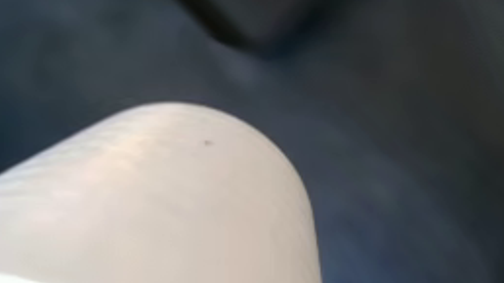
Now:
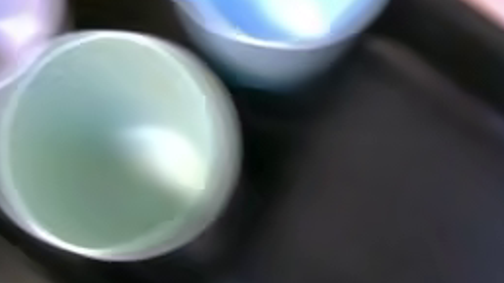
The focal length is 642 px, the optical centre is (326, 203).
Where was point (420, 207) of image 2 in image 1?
out of view
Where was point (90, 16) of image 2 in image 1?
out of view
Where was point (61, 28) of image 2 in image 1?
out of view
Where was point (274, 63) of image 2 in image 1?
out of view
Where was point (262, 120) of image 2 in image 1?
out of view
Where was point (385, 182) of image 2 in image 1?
out of view
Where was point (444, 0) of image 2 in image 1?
out of view
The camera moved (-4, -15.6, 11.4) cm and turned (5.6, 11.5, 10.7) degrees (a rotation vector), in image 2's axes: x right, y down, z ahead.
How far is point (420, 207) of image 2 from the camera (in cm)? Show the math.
Match in image 1: out of view, so can't triangulate
Depth by eye ~ 30.8 cm
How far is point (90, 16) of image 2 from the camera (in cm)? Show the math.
Match in image 1: out of view, so can't triangulate
Depth by eye ~ 27.1 cm
